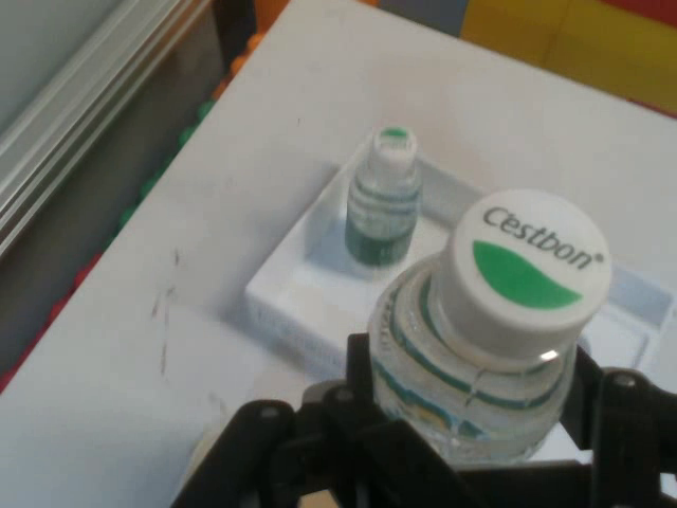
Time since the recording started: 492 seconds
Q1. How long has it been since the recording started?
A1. 492 seconds

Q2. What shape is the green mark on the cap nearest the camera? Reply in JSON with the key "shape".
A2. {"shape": "leaf"}

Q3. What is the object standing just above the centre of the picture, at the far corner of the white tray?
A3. It is a clear bottle with a white cap.

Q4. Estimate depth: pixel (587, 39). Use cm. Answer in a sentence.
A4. That's 108.1 cm.

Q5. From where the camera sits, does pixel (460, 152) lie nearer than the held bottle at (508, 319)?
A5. no

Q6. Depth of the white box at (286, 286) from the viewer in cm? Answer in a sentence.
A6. I'd estimate 60.5 cm.

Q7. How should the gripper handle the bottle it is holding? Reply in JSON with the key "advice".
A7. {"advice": "Grip it firmly enough not to slip, but don't squeeze hard, and keep it upright."}

